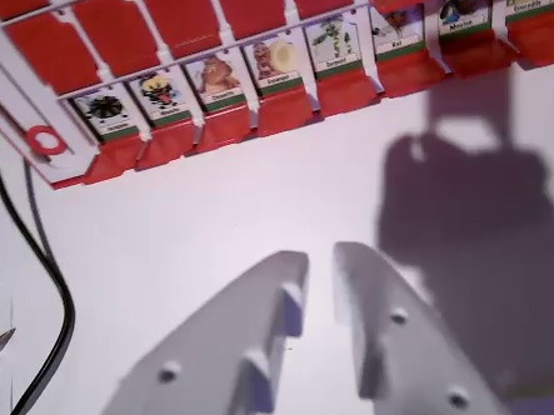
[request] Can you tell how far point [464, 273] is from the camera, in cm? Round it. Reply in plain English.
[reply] The z-distance from the camera to point [464, 273] is 23 cm.
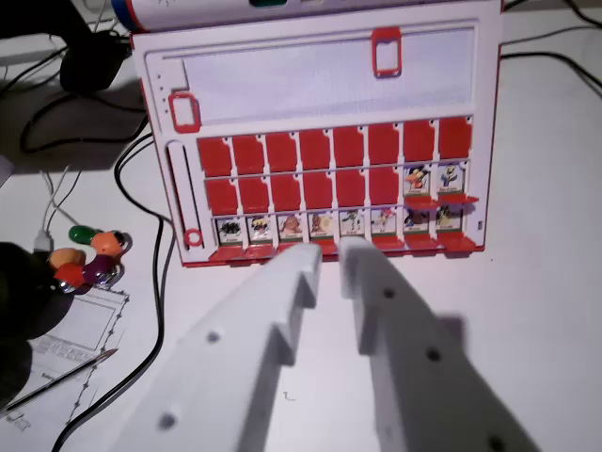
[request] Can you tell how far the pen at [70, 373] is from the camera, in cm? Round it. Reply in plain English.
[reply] The z-distance from the camera to the pen at [70, 373] is 31 cm.
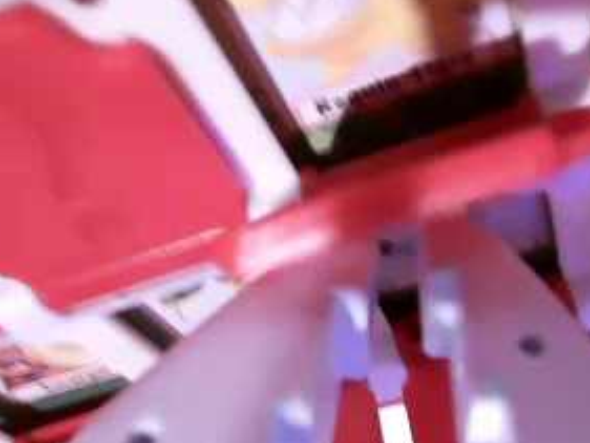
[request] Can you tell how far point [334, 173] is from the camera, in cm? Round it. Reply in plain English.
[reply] The z-distance from the camera to point [334, 173] is 8 cm.
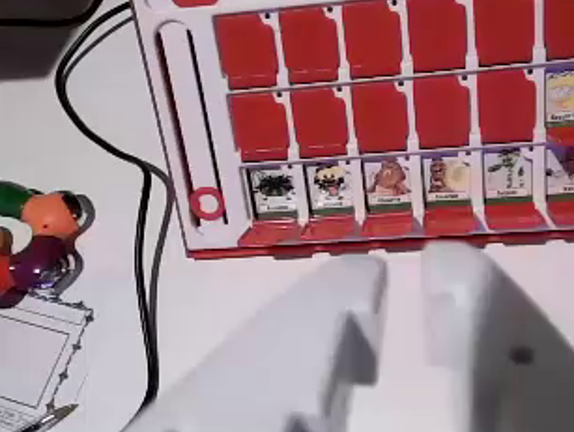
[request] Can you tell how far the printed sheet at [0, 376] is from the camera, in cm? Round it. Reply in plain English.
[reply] The z-distance from the camera to the printed sheet at [0, 376] is 38 cm.
